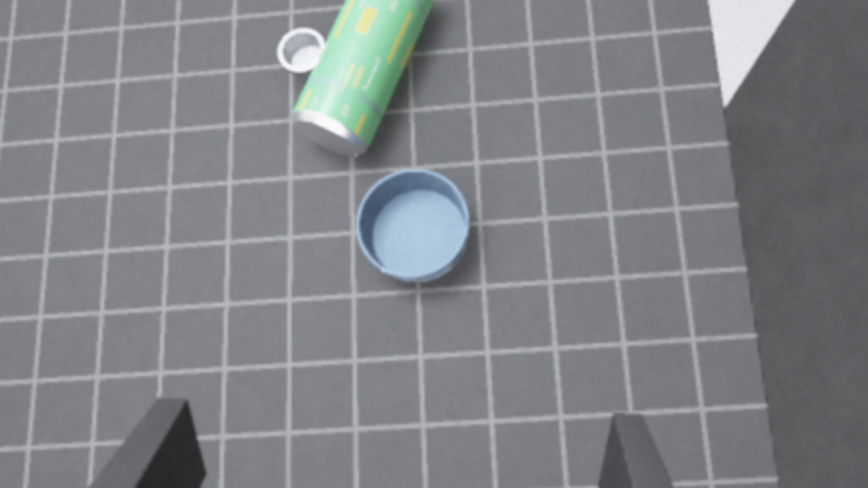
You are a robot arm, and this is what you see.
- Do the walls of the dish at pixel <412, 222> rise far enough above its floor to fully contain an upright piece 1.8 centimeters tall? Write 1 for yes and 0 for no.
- 1
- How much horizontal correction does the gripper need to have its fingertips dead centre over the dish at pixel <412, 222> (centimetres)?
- 13.7 centimeters
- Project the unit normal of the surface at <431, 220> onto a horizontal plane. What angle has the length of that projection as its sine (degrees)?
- 0°
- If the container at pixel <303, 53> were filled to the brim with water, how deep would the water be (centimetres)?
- 1.6 centimeters
